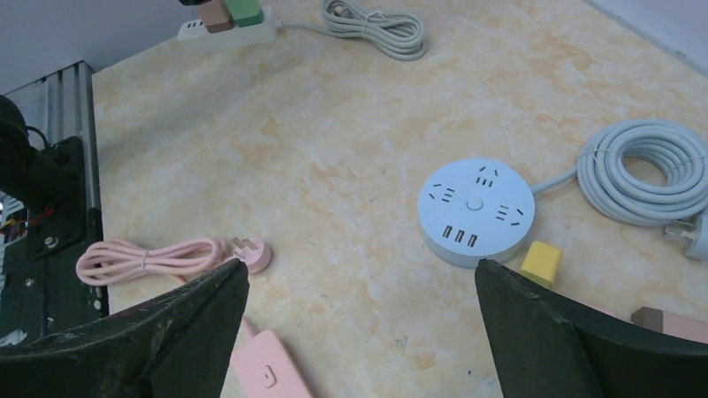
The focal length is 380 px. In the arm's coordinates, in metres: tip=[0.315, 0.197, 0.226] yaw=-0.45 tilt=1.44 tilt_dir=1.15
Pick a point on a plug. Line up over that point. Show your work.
Plug: at (701, 234)
Spot straight below the gripper: (406, 370)
Error right in the image ≈ 0.247 m
Error up in the image ≈ 0.089 m
Image right, in the arm's axes = (cos(yaw), sin(yaw)) = (cos(-0.45), sin(-0.45)) = (0.900, -0.435)
Image up, in the arm's axes = (-sin(yaw), cos(yaw)) = (0.435, 0.900)
Move = error right · image right + error up · image up = 0.247 · (0.900, -0.435) + 0.089 · (0.435, 0.900) = (0.261, -0.027) m
Target = tip + move = (0.315, 0.197) + (0.261, -0.027) = (0.576, 0.170) m
Distance to move = √(0.261² + (-0.027)²) = 0.262 m
Lined up to begin with (within 0.02 m)? 0.262 ≥ 0.02, so no
